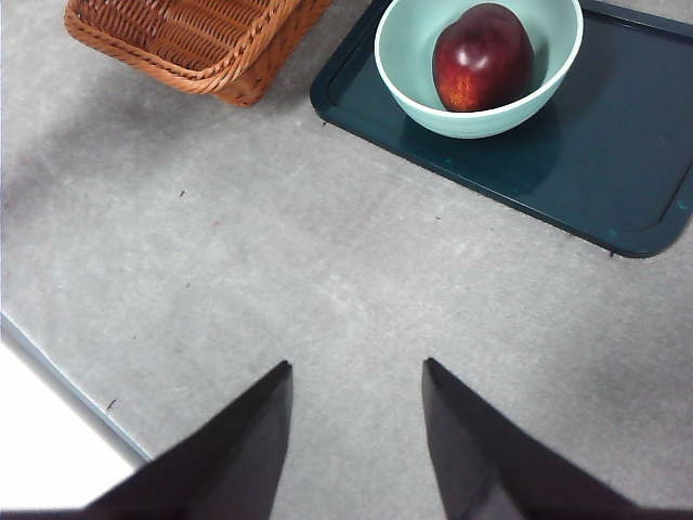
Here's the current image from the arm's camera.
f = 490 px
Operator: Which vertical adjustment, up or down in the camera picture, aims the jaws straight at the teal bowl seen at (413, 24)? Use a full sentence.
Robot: Judging by the wrist camera, the tool tip reaches alignment with the teal bowl by moving up.
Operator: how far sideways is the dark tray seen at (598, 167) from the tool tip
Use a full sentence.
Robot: The lateral move that lines the hand up with the dark tray is 14.8 centimetres right.
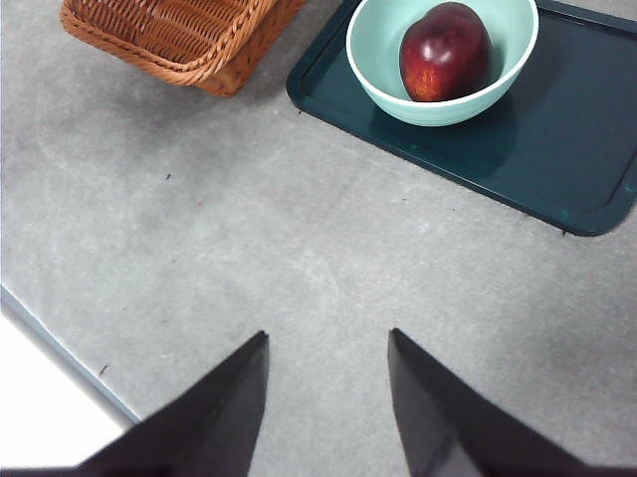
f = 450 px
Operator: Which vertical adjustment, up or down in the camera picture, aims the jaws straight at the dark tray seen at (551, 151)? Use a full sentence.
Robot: Judging by the wrist camera, the tool tip reaches alignment with the dark tray by moving up.
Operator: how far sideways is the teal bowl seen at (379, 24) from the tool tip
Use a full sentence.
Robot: The lateral move that lines the hand up with the teal bowl is 3.8 centimetres right.
